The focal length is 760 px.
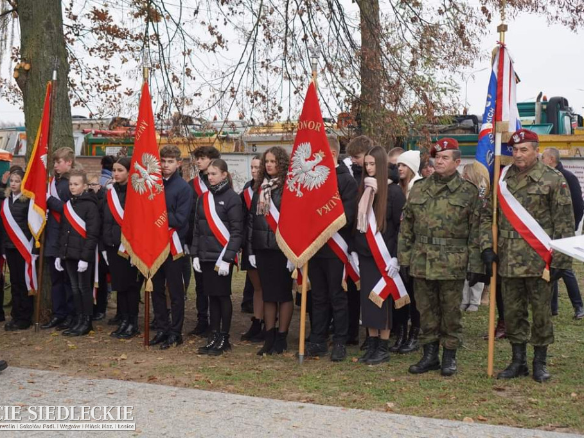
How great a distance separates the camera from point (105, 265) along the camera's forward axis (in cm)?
946

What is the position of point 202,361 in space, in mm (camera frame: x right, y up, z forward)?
(-901, -1443, 7658)

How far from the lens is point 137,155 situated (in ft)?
27.4

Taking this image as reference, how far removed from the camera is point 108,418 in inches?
222

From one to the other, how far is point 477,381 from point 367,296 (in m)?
1.39

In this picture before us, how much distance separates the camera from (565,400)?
6.00 metres

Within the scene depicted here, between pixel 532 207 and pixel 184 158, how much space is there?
941cm

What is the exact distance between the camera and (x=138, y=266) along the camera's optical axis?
828 centimetres

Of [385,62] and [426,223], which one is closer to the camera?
[426,223]

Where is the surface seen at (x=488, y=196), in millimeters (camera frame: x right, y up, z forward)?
(1768, 205, 6832)

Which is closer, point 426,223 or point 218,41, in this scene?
point 426,223

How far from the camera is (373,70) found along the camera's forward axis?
10.9 meters

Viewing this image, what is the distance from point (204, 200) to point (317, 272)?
1.43 meters

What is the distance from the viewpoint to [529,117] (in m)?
16.7

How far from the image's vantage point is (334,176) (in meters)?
7.49

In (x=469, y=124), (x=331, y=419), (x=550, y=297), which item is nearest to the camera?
(x=331, y=419)

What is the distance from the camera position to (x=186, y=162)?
47.0 feet

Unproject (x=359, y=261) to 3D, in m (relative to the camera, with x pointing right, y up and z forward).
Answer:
(0.68, -0.43, 7.61)

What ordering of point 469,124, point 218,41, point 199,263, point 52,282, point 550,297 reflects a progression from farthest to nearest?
point 469,124 > point 218,41 > point 52,282 > point 199,263 > point 550,297

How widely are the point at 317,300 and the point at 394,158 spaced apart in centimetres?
205

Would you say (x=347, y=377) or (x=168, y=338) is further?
(x=168, y=338)

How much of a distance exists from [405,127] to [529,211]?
467 cm

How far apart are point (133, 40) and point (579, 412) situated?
8831 millimetres
